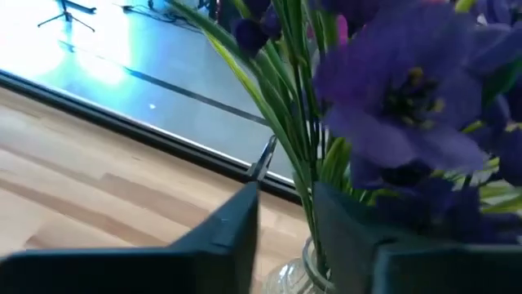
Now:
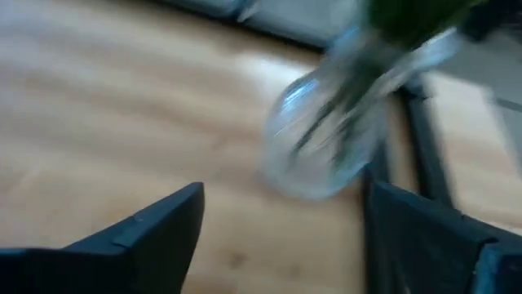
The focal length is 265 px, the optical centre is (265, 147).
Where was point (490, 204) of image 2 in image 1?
out of view
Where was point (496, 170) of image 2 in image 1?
out of view
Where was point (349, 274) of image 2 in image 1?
out of view
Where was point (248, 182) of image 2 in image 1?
out of view
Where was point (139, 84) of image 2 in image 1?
[161, 240]
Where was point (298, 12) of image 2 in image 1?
[285, 181]
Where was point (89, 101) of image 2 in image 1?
hidden
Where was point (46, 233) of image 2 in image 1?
out of view
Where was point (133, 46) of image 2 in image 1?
[162, 206]
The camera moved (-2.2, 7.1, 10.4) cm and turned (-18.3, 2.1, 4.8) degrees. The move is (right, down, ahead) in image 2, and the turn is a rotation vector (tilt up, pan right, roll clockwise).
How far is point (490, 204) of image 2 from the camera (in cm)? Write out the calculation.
In image 1: out of view, so can't triangulate
Depth by eye ≈ 21.9 cm
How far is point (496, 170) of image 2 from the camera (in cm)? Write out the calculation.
In image 1: out of view, so can't triangulate
Depth by eye ≈ 24.2 cm
